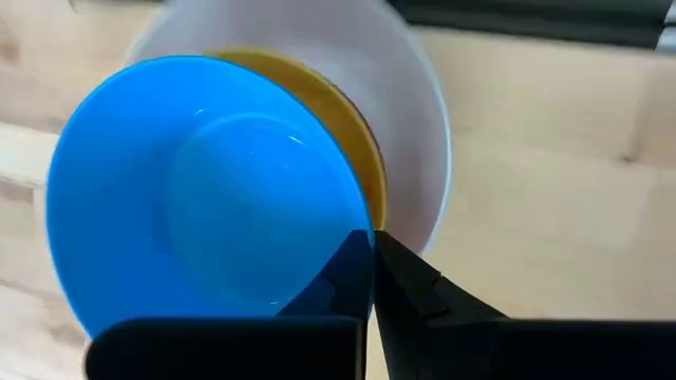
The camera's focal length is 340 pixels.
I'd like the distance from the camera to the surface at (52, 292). That's 27.1 centimetres.
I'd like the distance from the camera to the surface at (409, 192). That's 18.9 centimetres.
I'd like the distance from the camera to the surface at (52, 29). That's 23.8 centimetres.
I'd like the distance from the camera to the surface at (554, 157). That's 17.7 centimetres.
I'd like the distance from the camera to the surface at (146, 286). That's 14.0 centimetres.
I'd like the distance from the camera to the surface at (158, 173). That's 14.4 centimetres.
